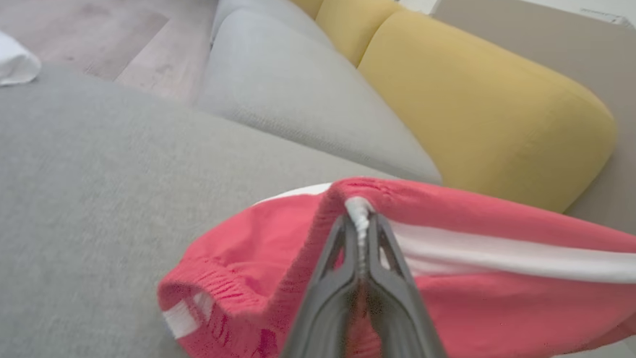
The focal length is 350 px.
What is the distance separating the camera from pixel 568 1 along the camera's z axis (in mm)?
1413

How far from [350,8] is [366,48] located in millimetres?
447

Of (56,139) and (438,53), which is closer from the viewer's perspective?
(56,139)

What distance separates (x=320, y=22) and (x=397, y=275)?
8.932 feet

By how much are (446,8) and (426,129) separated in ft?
3.441

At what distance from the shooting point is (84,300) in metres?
0.206

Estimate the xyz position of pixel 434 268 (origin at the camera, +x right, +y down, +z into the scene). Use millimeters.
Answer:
(41, 31, 118)

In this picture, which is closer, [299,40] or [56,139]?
[56,139]

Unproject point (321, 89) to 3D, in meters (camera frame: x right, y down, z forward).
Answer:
(0.013, -0.218, 0.880)

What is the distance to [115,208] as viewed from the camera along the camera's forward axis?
0.267 m

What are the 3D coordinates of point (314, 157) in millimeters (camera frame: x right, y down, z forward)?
(-4, -30, 504)

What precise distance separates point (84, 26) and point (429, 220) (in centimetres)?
184.8

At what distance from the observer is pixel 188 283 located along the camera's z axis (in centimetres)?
18.0

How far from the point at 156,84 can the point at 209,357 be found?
137.2 centimetres

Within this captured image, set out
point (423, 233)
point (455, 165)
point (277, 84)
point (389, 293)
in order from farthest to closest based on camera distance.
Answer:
point (455, 165) → point (277, 84) → point (423, 233) → point (389, 293)

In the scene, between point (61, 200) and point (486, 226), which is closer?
point (486, 226)

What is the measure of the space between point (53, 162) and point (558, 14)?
141.7 cm

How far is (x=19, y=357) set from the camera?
17.4 centimetres

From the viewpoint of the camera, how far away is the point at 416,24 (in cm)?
138.2

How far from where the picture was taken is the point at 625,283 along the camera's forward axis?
0.526 feet

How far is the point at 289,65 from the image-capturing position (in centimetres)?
93.6

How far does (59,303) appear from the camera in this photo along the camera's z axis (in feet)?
0.656

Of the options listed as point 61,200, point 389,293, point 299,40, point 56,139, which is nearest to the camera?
point 389,293
